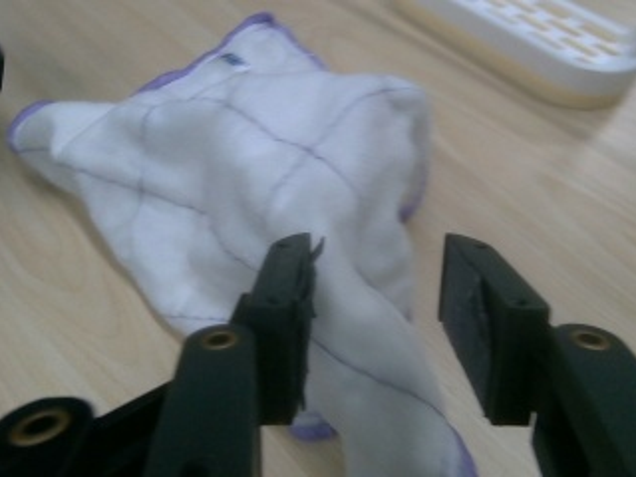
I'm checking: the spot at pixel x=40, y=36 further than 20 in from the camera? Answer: Nope
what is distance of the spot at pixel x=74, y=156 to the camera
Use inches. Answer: Close to 7.6 in.
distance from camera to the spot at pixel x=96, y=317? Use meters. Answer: It's 0.187 m away.
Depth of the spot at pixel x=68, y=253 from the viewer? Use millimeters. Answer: Roughly 204 mm from the viewpoint.
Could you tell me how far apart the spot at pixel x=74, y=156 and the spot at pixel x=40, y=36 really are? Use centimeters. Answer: Somewhere around 15.0 cm.
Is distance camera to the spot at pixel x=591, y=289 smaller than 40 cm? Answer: Yep
